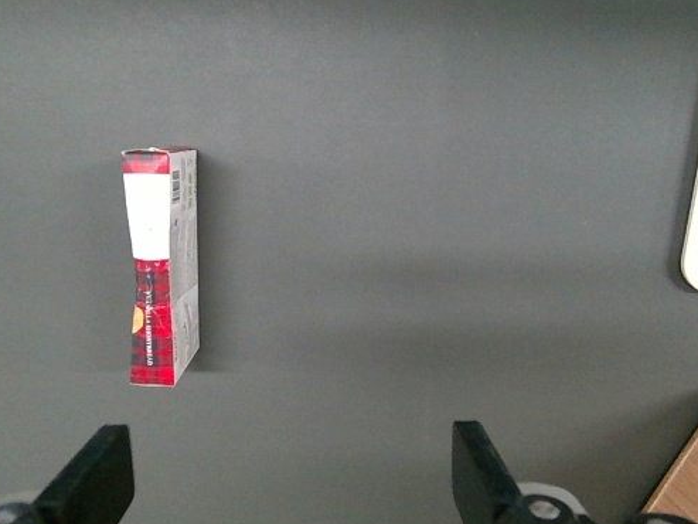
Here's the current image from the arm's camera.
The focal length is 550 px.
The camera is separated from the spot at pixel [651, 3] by 50.5 cm.
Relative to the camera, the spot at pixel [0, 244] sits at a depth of 52.5 cm.
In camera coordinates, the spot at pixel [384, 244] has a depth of 54.5 cm.
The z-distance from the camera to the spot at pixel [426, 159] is 52.8 cm.
